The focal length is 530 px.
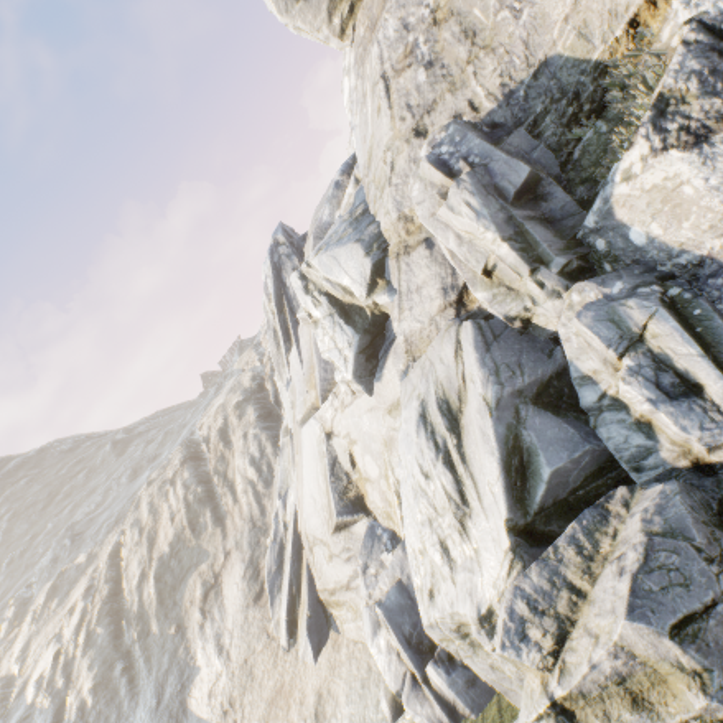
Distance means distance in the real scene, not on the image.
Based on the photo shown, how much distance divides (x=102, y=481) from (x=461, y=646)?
76168 millimetres

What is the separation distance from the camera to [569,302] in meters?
8.43

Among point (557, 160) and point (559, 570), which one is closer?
point (559, 570)

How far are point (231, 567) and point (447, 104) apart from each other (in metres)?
24.7

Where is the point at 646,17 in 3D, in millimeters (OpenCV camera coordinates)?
(4141, -5051, 7656)

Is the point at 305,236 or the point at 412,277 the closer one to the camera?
the point at 412,277

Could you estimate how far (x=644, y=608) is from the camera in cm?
527

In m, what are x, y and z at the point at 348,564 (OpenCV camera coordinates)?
(-0.50, 6.42, 17.35)

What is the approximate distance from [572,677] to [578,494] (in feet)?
9.68

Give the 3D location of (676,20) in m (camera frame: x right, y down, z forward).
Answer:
(4.31, -4.71, 7.24)

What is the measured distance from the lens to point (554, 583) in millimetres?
7068

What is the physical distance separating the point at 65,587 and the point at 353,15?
4934 cm

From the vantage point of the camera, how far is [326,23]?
16.9 metres

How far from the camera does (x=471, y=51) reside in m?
10.9

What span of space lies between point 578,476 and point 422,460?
3455 millimetres

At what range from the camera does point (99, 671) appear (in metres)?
29.6

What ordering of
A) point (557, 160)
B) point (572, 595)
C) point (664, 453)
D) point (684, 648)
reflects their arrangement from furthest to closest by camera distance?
point (557, 160)
point (664, 453)
point (572, 595)
point (684, 648)

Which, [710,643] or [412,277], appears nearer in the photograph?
[710,643]

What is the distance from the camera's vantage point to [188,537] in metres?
33.0

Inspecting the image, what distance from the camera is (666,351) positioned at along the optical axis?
728 cm

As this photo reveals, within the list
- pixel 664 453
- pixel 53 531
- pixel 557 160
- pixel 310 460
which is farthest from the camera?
pixel 53 531

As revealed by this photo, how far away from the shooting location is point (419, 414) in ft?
38.4

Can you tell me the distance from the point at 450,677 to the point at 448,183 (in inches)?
396
